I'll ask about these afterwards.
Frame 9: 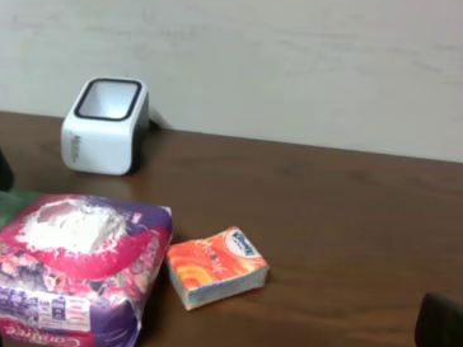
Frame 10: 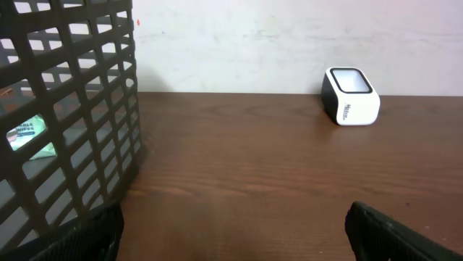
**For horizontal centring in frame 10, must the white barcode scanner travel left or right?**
Left

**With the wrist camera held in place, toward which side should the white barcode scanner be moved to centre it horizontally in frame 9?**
Right

